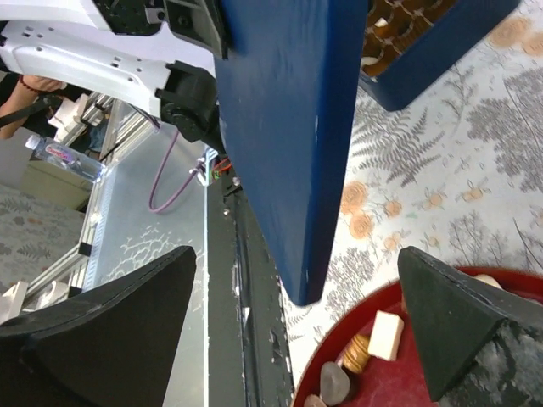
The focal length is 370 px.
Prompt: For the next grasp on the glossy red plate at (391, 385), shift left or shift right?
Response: right

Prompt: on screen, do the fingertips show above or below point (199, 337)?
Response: above

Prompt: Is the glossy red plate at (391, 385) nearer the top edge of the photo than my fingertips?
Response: no

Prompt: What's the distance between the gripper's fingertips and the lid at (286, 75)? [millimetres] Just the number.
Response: 68

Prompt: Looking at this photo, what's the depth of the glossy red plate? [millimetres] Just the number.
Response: 301

